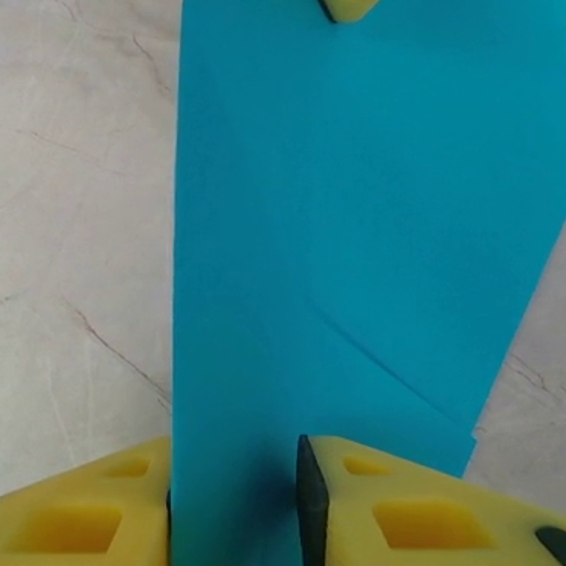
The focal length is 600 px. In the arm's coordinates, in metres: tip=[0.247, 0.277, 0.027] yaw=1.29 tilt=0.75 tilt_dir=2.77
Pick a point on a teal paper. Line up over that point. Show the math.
Teal paper: pixel (368, 208)
Where the gripper would land: (248, 467)
Gap right in the picture ≈ 0.025 m
Gap up in the picture ≈ 0.047 m
Picture right, in the arm's axes = (cos(yaw), sin(yaw)) = (cos(1.29), sin(1.29)) = (0.277, 0.961)
Picture up, in the arm's axes = (-sin(yaw), cos(yaw)) = (-0.961, 0.277)
Move = gap right × picture right + gap up × picture up = 0.025 × (0.277, 0.961) + 0.047 × (-0.961, 0.277) = (-0.038, 0.037) m
New position = tip + move = (0.247, 0.277) + (-0.038, 0.037) = (0.209, 0.314) m
Length of the move = √((-0.038)² + 0.037²) = 0.053 m
Lined up already (within 0.02 m)? 0.053 ≥ 0.02, so no
